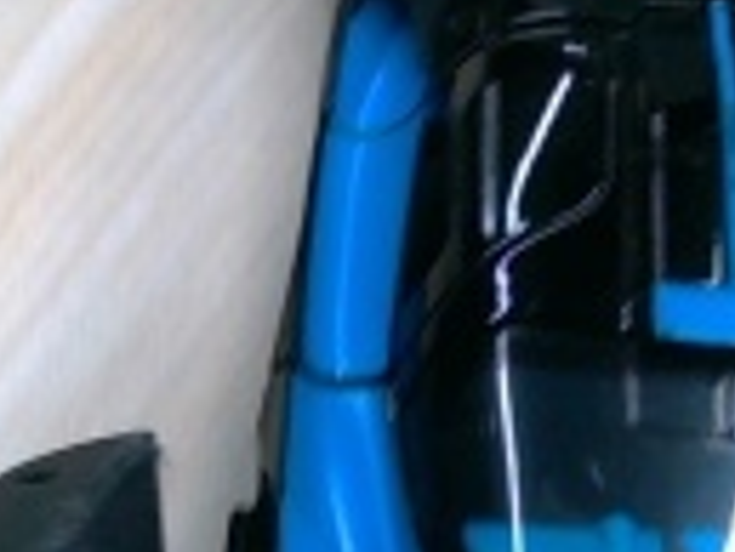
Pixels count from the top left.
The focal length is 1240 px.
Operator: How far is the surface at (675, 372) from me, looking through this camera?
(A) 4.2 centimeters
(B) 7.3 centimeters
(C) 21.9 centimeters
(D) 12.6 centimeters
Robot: B
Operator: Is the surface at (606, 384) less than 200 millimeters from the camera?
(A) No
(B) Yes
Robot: B
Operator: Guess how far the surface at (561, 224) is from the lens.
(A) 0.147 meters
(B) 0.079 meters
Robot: B
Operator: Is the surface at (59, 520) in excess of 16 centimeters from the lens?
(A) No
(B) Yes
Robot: A
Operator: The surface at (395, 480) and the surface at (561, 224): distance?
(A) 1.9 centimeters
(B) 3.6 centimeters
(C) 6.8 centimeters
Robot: A
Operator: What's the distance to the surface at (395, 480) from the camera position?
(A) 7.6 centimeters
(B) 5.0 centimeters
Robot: A
